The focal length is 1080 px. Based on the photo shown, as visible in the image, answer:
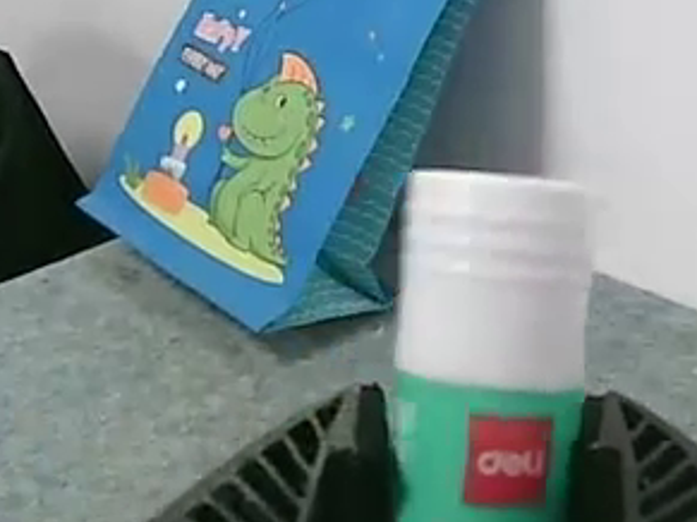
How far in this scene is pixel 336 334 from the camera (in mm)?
516

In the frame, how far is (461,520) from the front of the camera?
0.118 m

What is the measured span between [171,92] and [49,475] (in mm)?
236

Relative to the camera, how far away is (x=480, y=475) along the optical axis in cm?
11.7

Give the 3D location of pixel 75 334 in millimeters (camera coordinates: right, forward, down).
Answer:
(-129, 544, 34)

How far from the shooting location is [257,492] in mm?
112

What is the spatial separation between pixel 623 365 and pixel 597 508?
1.187 ft

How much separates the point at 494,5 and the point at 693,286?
173mm

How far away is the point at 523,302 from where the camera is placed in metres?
0.114

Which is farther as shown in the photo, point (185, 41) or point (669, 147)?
point (185, 41)

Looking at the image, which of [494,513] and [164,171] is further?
[164,171]

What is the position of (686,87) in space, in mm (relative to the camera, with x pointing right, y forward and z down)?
(149, 463, -77)

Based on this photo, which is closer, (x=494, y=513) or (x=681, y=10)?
(x=494, y=513)

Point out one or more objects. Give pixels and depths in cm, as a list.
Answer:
- glue stick (475, 463): 11.7 cm
- blue gift bag (322, 68): 52.8 cm

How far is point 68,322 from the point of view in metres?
0.557

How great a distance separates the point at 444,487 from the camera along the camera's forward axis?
0.387 ft

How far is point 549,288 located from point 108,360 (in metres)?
0.428

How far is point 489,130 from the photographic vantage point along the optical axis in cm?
57.5
